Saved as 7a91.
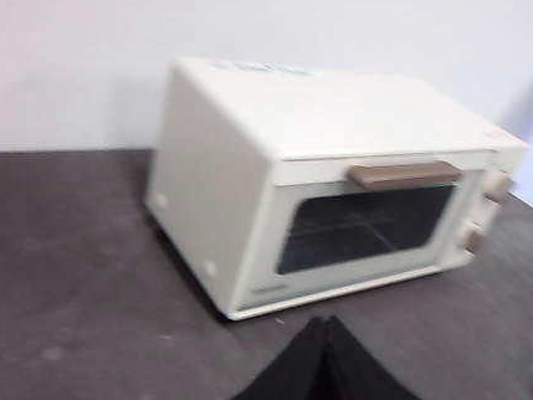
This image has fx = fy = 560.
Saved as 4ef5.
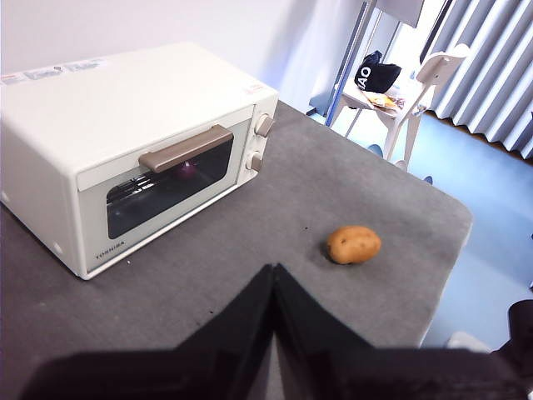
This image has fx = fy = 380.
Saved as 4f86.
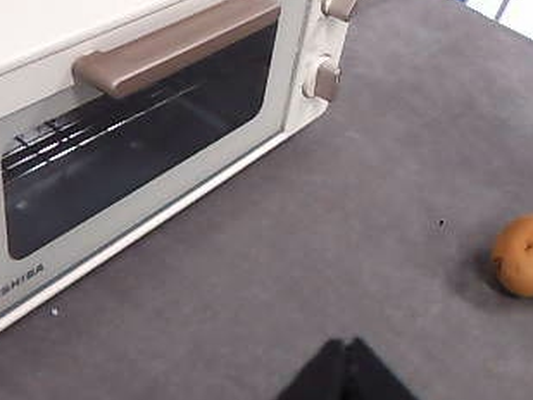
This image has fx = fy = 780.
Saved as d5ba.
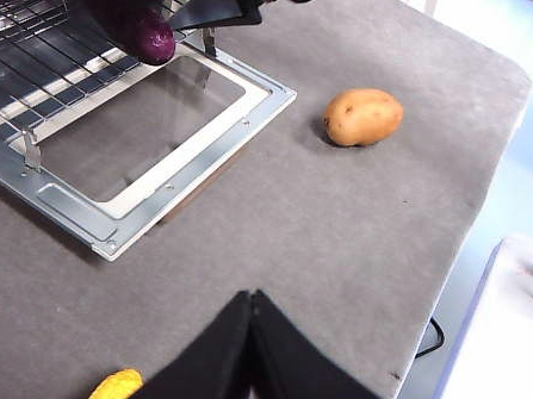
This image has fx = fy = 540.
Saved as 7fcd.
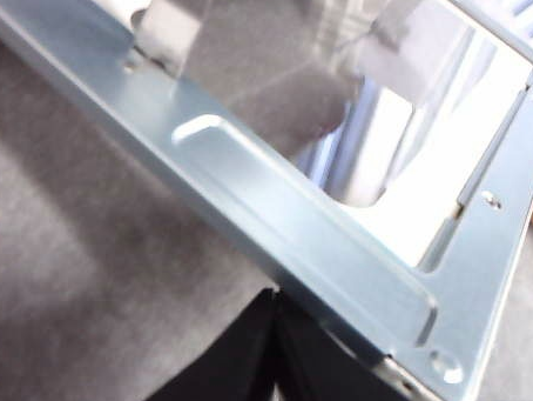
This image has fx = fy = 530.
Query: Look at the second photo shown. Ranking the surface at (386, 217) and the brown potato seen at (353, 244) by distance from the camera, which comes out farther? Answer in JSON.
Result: {"value": "surface at (386, 217)"}
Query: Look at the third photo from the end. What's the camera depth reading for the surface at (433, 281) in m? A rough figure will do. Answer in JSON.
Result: {"value_m": 0.58}
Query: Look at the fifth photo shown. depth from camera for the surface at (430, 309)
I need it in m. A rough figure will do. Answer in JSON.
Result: {"value_m": 0.12}
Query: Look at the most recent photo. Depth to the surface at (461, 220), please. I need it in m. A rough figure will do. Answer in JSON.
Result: {"value_m": 0.16}
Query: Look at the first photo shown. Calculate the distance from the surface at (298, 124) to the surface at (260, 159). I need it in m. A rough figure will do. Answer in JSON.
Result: {"value_m": 0.06}
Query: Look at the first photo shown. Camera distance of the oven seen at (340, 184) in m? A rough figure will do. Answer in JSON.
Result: {"value_m": 0.50}
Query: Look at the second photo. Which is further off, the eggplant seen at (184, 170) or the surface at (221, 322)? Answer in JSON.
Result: {"value": "eggplant seen at (184, 170)"}
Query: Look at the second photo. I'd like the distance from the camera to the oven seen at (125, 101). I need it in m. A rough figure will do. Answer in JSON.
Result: {"value_m": 0.48}
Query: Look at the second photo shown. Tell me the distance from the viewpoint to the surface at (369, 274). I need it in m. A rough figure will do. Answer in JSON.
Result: {"value_m": 0.64}
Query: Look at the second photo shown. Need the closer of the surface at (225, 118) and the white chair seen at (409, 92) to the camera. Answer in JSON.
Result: {"value": "surface at (225, 118)"}
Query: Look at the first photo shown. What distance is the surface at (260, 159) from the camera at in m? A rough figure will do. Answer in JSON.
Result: {"value_m": 0.46}
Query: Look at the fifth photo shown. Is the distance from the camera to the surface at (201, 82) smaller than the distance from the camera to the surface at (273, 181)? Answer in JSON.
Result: {"value": false}
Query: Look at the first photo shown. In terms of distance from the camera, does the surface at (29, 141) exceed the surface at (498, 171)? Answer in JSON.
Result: {"value": true}
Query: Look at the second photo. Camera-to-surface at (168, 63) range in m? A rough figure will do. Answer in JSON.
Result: {"value_m": 0.59}
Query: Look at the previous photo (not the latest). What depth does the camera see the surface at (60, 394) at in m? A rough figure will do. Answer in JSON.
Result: {"value_m": 0.37}
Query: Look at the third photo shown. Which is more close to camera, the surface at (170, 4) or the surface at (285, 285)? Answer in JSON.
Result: {"value": "surface at (170, 4)"}
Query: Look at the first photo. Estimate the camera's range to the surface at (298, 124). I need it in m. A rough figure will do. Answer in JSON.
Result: {"value_m": 0.50}
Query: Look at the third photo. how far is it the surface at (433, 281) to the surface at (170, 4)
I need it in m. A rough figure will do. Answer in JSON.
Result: {"value_m": 0.29}
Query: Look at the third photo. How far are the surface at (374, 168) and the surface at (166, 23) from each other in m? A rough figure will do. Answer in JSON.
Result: {"value_m": 0.29}
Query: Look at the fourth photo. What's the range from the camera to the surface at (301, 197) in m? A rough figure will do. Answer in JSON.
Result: {"value_m": 0.55}
